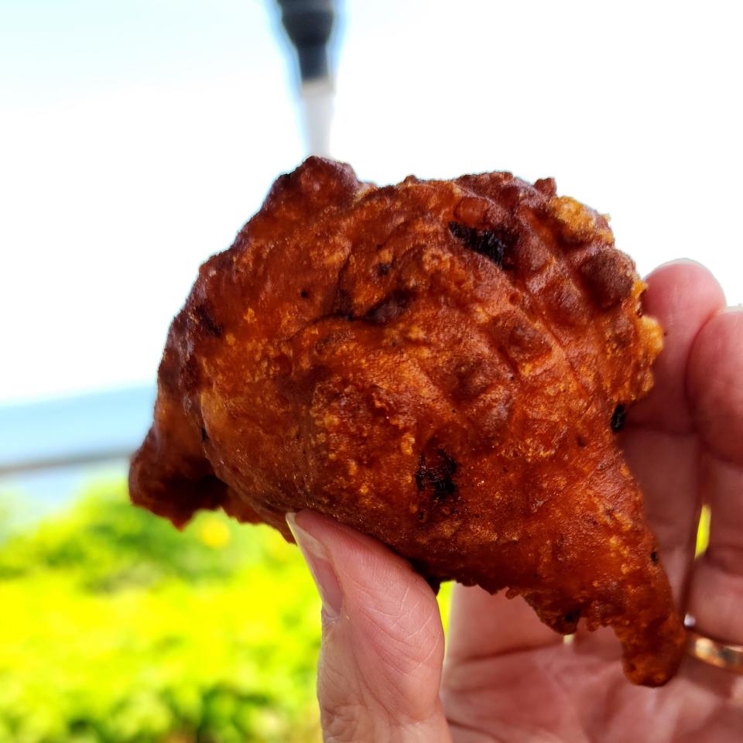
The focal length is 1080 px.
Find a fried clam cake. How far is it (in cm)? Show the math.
Pixel: (428, 390)
Edge pixels: (200, 278), (656, 545)
Apparent size = √((656 - 200)² + (545 - 278)²) = 528 px
Physical size ≈ 7.3 cm
Depth = focal length × physical size / apparent size = 1080 × 7.3 / 528 = 14.9 cm
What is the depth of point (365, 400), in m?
0.14
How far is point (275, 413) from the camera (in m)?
0.15
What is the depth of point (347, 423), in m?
0.14
